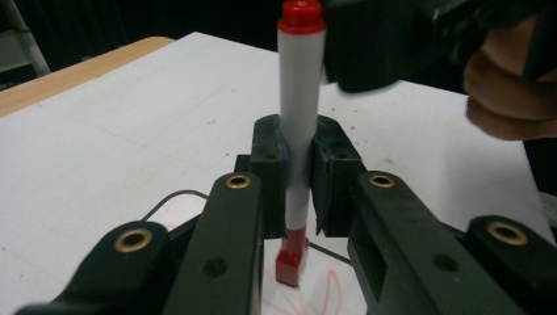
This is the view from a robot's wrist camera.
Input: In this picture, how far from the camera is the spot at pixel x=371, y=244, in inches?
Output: 3.0
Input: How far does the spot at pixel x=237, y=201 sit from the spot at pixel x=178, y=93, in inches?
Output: 12.4
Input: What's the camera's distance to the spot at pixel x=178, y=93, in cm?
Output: 34.8
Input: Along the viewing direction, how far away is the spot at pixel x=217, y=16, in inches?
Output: 31.0
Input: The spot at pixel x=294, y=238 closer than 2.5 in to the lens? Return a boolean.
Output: false
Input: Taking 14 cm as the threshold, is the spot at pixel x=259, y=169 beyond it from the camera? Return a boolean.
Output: false
